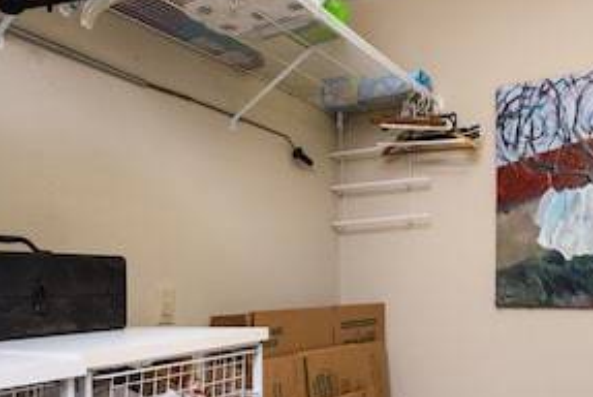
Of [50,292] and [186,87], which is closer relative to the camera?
[50,292]

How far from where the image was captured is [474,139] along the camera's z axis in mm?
2471

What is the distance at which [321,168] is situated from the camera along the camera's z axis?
2769 mm

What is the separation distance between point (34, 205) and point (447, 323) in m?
1.69

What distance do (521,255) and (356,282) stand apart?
0.79 metres

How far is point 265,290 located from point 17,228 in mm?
1031

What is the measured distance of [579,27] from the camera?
2.32 m

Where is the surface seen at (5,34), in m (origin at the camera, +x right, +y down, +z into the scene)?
(-0.71, -0.39, 1.56)

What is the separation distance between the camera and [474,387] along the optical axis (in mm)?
2372

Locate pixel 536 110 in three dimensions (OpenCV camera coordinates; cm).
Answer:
(98, -35, 236)

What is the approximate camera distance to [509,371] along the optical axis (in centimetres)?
230

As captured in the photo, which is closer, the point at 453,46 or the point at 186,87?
the point at 186,87

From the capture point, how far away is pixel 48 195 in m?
1.61

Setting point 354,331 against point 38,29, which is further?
point 354,331

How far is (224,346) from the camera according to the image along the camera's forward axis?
4.17ft

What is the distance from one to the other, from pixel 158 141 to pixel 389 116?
114 centimetres

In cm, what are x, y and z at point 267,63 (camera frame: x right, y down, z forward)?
(-9, -47, 216)

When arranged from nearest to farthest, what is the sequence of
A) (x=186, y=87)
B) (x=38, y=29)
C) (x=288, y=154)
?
1. (x=38, y=29)
2. (x=186, y=87)
3. (x=288, y=154)

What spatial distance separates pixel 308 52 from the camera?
205cm

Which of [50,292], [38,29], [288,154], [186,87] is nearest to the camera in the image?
[50,292]

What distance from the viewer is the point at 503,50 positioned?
2.48 m

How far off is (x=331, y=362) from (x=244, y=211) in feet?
2.17

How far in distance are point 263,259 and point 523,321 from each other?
108 cm
